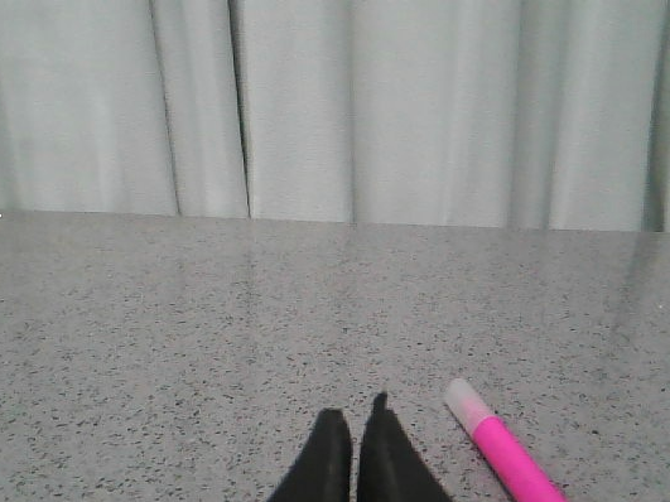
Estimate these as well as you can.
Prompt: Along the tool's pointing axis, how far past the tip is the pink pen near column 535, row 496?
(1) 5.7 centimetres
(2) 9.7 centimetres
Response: (2) 9.7 centimetres

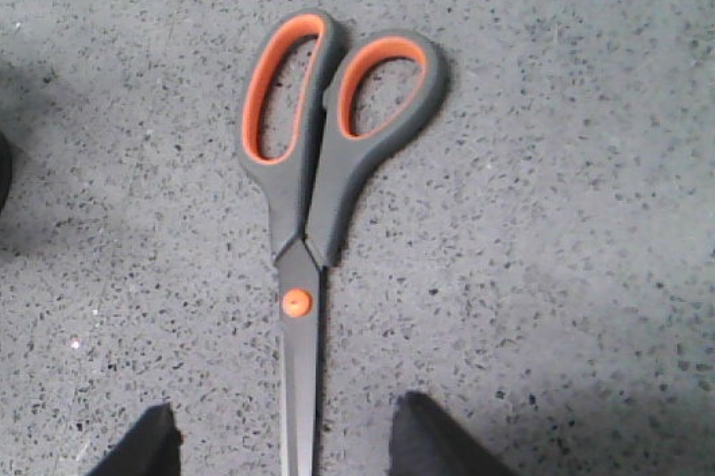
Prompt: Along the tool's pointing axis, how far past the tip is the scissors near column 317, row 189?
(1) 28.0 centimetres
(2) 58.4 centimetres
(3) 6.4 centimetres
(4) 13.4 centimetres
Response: (4) 13.4 centimetres

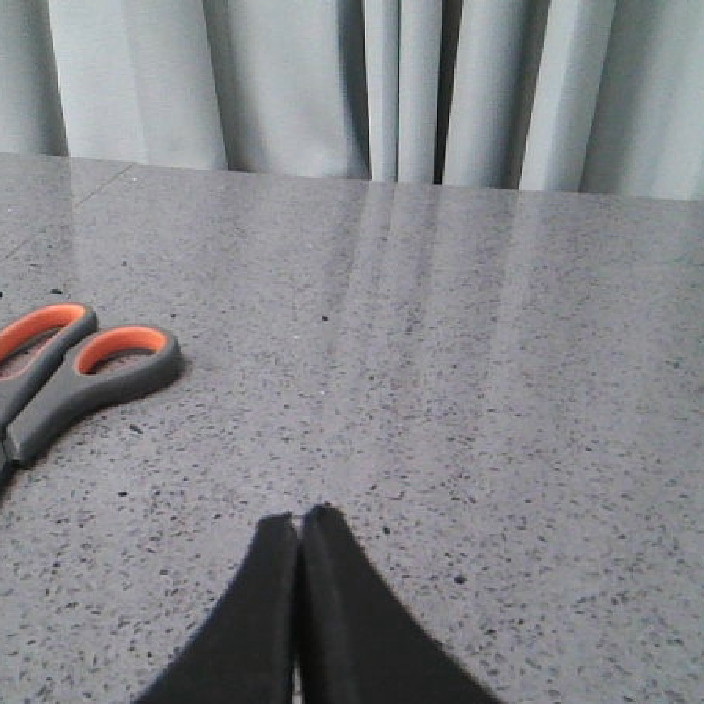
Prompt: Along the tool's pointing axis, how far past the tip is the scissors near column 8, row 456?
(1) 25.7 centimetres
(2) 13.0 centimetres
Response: (2) 13.0 centimetres

